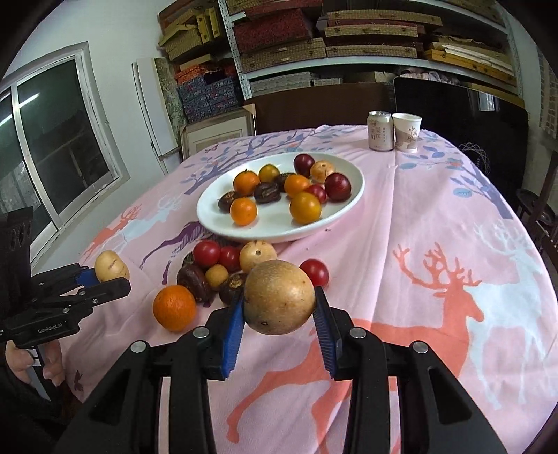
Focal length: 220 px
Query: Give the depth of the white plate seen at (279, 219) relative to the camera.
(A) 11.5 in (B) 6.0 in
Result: A
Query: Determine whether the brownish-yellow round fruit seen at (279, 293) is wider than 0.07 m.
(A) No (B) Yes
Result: A
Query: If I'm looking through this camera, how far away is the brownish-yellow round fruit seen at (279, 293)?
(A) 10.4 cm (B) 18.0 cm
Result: A
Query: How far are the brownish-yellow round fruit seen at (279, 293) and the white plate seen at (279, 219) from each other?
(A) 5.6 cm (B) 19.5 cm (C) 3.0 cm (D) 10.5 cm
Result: B
